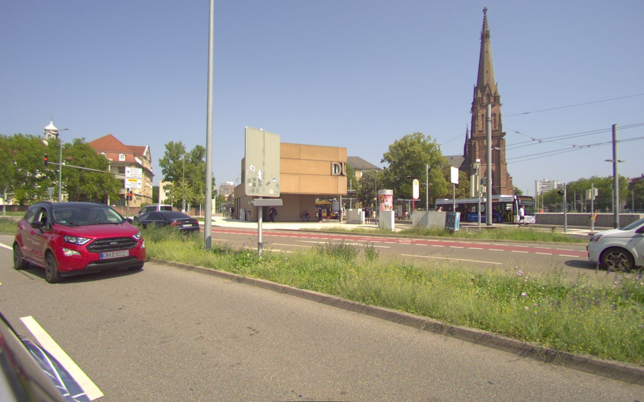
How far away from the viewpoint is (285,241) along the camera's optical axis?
52.2ft

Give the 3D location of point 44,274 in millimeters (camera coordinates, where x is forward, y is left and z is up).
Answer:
(6607, 5374, -1434)

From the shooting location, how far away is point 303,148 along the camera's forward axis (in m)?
32.6

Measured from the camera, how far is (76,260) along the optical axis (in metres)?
6.62

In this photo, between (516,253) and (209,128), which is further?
(516,253)

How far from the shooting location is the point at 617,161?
22313 millimetres

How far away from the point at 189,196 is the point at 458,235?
35.2 meters

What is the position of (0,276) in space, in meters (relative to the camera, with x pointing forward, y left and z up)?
(7.33, 6.93, -1.64)

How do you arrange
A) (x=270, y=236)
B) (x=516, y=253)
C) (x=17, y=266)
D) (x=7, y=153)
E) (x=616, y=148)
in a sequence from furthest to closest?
(x=7, y=153) → (x=616, y=148) → (x=270, y=236) → (x=516, y=253) → (x=17, y=266)

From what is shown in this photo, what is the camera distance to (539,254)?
1070cm

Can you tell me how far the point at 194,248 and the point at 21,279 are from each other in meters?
3.60

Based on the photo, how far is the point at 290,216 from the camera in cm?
3556

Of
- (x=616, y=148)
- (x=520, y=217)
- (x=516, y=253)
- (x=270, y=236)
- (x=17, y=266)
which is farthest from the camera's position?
(x=520, y=217)

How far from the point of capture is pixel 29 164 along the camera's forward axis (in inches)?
3078

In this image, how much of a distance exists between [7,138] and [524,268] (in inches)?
4201

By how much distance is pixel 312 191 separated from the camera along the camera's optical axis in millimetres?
32785

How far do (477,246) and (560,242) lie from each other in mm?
3734

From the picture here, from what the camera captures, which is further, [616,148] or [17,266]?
[616,148]

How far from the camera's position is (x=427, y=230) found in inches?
686

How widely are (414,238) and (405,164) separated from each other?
66.1 metres

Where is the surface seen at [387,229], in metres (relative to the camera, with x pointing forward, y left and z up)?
(19.45, -4.08, -1.66)

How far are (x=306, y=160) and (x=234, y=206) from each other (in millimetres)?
21779

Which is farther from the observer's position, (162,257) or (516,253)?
(516,253)
